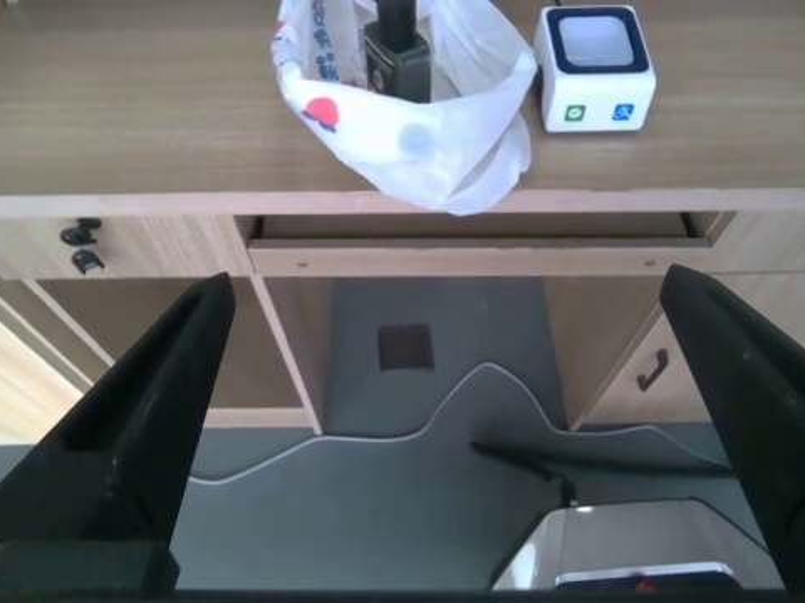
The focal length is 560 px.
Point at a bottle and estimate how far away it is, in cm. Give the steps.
Position in the image: (396, 47)
Endpoints: (366, 51), (428, 51)
Apparent size = 428 - 366 = 62 px
Physical size: about 5.4 cm
Distance = focal length * physical size / apparent size = 560 * 5.4 / 62 = 48.8 cm
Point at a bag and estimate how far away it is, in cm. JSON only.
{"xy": [440, 153], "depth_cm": 43.4}
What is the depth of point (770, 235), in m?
0.571
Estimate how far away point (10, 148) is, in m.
0.536
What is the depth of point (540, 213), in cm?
58.7
